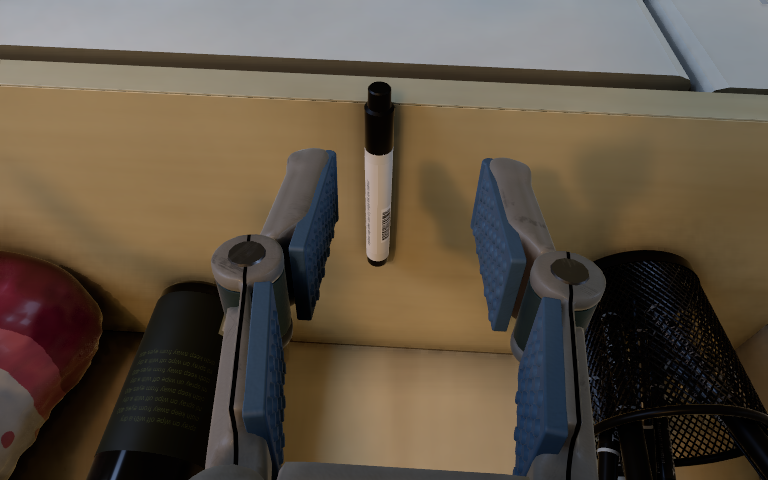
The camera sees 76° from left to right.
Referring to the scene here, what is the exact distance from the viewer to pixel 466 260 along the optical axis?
31.0 cm

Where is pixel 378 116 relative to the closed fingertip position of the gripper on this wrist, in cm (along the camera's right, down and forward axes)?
(-0.8, -4.7, 7.5)

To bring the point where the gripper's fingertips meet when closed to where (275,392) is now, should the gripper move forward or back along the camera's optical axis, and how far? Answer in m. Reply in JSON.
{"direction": "back", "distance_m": 0.051}

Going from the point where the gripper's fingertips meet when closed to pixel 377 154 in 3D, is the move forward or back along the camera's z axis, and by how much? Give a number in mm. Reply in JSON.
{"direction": "forward", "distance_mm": 91}

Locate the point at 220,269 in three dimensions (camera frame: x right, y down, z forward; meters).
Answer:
(-0.033, 0.006, 0.099)

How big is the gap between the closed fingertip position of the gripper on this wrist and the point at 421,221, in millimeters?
148

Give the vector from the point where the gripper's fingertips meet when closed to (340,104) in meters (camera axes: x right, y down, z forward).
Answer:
(-0.026, -0.055, 0.087)

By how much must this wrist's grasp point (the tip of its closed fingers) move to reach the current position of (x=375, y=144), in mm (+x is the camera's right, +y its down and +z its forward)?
(-10, -37, 87)

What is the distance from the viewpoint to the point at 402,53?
243 mm

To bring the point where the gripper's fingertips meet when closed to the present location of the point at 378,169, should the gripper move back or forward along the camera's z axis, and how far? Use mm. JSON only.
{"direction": "forward", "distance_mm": 99}

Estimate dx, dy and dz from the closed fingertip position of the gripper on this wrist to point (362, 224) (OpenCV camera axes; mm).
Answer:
(-19, -3, 152)

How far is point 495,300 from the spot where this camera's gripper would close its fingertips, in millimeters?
35

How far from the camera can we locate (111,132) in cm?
24.4

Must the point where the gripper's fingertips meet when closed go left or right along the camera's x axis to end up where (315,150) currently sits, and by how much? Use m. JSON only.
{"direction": "left", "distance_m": 0.025}

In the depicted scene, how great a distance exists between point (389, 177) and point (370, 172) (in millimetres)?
11

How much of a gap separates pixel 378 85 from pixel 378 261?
116mm

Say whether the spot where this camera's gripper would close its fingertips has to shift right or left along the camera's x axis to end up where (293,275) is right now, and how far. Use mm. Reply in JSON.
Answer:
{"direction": "left", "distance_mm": 27}

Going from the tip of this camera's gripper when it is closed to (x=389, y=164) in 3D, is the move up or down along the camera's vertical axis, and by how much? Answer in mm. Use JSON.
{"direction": "up", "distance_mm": 30}

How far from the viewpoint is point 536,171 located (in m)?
0.249
